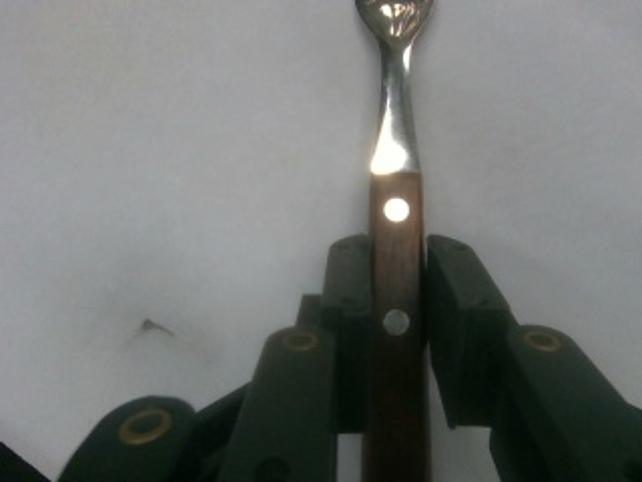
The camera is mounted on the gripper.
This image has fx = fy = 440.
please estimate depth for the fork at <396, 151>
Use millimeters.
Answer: ~96 mm
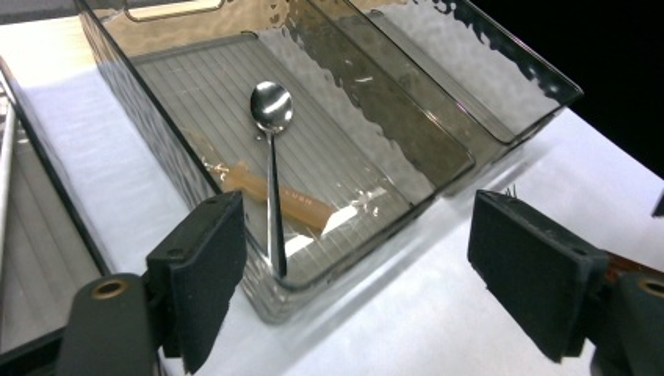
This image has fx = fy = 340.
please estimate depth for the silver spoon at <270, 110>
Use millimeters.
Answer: ~275 mm
